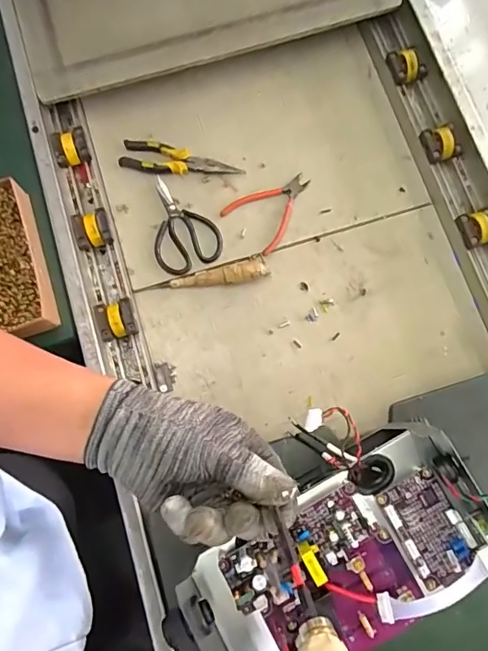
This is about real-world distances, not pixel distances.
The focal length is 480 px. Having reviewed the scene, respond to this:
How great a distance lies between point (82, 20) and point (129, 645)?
107.5 centimetres

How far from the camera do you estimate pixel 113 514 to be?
92.7 centimetres

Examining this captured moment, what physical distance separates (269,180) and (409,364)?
0.36 metres

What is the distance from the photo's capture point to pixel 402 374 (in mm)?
721

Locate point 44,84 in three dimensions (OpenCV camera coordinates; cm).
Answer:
(-30.6, -36.9, 73.0)

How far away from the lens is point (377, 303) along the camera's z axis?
2.436 ft

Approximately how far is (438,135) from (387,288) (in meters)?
0.25

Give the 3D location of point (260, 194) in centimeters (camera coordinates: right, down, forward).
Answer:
(2.7, -21.1, 77.2)

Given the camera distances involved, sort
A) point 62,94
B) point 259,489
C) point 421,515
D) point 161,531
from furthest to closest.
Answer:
point 62,94
point 161,531
point 421,515
point 259,489

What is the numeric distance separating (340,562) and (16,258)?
1.762 ft

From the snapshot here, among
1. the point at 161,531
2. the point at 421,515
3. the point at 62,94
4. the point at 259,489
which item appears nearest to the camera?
the point at 259,489

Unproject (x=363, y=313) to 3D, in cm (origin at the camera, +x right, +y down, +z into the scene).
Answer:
(18.5, -1.9, 73.9)

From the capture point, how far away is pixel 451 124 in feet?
2.44

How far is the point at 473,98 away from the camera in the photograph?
0.73m

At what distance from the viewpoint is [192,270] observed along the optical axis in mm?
740

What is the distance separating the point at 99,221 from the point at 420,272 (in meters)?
0.50

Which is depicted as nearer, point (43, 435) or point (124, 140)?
point (43, 435)

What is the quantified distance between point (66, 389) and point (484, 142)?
2.262 feet

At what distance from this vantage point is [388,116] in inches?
31.29

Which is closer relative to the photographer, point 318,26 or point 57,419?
point 57,419

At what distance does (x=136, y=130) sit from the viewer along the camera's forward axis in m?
0.79

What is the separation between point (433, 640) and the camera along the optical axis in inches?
22.02
